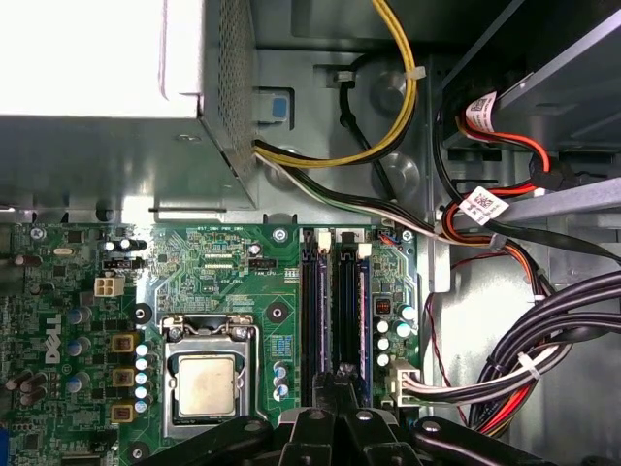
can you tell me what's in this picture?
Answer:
it's the inside of a dell computer, with a green circuit board, a processor, memory sticks and bundles of cables, and a black gripper reaching in from the bottom.
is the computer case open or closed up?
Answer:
it's open, so you can see the parts inside.
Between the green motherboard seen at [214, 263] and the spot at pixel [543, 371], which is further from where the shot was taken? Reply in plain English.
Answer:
Farther: the green motherboard seen at [214, 263]
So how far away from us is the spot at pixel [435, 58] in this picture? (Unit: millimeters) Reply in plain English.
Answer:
233 mm, roughly.
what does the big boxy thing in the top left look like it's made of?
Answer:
it looks like it's made of bare silvery metal.
